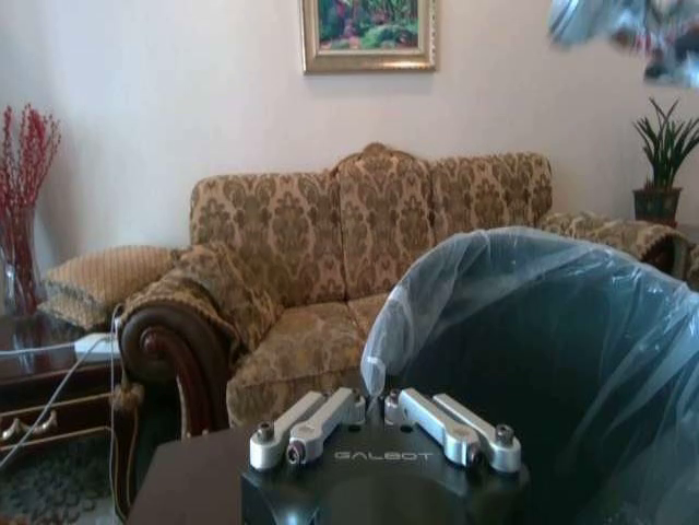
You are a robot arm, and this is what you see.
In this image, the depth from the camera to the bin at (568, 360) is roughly 26 centimetres.
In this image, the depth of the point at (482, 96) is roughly 227 centimetres.
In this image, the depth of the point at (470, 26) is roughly 220 centimetres.
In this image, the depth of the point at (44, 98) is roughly 179 centimetres.
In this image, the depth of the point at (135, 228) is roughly 195 centimetres.
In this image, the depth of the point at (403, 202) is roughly 193 centimetres.
